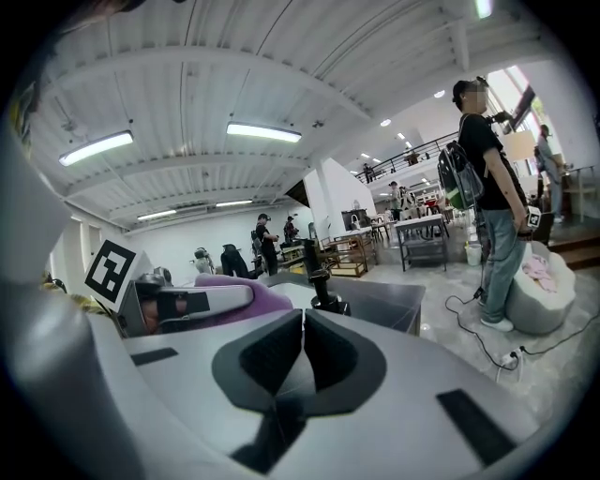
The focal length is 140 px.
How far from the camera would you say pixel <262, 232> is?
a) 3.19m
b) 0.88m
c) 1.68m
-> a
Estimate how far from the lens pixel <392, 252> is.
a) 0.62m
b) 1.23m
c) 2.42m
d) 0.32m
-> c
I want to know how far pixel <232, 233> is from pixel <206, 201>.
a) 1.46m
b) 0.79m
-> a
